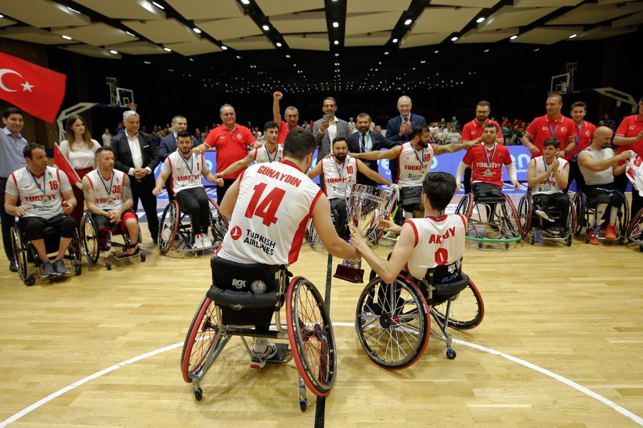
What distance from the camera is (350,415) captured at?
6.65 feet

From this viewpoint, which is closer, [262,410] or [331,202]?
[262,410]

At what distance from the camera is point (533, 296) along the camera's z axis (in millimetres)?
3372

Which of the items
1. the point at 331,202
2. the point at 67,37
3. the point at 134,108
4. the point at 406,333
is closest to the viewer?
the point at 406,333

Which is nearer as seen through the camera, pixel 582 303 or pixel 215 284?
pixel 215 284

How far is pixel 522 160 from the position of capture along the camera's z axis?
835cm

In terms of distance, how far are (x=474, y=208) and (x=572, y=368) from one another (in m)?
3.06

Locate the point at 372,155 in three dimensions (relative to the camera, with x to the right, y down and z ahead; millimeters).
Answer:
(628, -729, 4933)

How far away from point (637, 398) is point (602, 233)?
3.26 meters

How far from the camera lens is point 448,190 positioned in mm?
2331

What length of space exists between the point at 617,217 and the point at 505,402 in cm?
373

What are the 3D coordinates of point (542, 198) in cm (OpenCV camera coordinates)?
(257, -18, 468)

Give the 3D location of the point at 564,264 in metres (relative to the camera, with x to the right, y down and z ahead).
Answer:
(2.47, 0.52, 4.10)

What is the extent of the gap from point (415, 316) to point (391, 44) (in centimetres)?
1480

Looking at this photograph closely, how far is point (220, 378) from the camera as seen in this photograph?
2.36m

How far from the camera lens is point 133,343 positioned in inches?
107

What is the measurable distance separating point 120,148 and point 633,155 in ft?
19.2

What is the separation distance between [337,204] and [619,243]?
3331 mm

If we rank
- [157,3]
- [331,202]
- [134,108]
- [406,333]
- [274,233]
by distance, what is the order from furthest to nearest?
[134,108] → [157,3] → [331,202] → [406,333] → [274,233]

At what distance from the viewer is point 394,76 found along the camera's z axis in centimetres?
1893

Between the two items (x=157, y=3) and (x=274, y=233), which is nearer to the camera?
(x=274, y=233)

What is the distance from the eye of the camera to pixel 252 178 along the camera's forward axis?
81.5 inches

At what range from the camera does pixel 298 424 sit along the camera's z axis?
1971 mm
